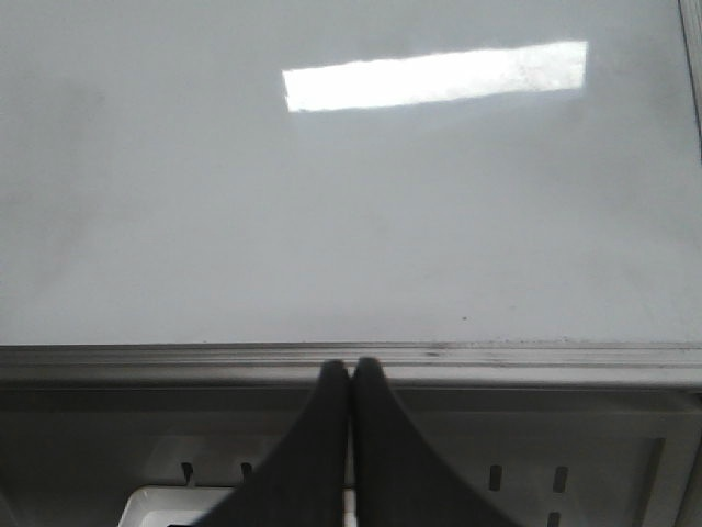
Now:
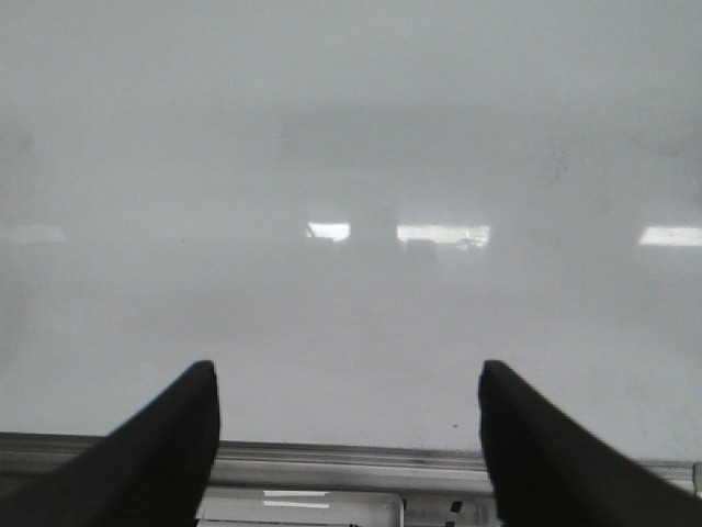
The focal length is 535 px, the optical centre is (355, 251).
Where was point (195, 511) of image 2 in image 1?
on the gripper
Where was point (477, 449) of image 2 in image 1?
[487, 340]
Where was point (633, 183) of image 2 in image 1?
[598, 95]
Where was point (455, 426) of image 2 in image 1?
[465, 319]
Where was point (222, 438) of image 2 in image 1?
on the gripper
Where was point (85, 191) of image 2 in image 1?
[144, 131]
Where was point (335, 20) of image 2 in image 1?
out of view
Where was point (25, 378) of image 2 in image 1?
[73, 292]
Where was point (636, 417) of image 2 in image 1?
[639, 301]
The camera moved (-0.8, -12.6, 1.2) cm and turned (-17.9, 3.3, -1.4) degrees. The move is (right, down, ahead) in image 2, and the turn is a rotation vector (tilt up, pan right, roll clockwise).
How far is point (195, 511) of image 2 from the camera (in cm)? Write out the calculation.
Same point in image 1: it moves with the camera, so can't triangulate
Depth by eye ≈ 9.7 cm
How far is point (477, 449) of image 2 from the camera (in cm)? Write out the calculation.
Same point in image 1: (487, 340)
Lens distortion: small
Corrected for the turn = (487, 340) rotated by (17.9, -3.3, 1.4) degrees = (454, 174)
Disparity in y = 174 - 449 = -275 px
Pixels from centre = 174 - 251 = -77 px
Depth = (focal length · move down - pixels from centre · move ahead) / disparity = (535 · (-12.6) - (-77) · 1.2) / (-275) = (-6741 - (-92.4)) / (-275) = -6648.6 / (-275) = 24.2 cm
